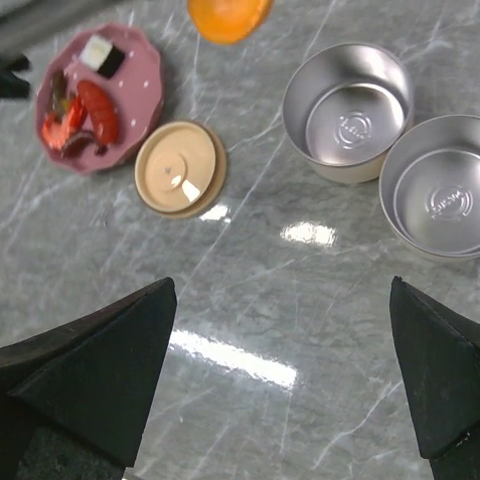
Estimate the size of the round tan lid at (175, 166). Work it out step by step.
Physical size ≈ 10.5 cm
Opposite edges: (175, 122), (175, 211)
Size in pixels = 211 - 122 = 89 px
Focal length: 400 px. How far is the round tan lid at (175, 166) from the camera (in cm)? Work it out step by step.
Depth = focal length × physical size / size in pixels = 400 × 10.5 / 89 = 47.2 cm
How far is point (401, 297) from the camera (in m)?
0.133
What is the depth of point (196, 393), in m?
0.415
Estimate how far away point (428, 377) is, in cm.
10.5
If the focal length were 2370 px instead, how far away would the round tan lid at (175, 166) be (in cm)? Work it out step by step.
Depth = focal length × physical size / size in pixels = 2370 × 10.5 / 89 = 279.6 cm
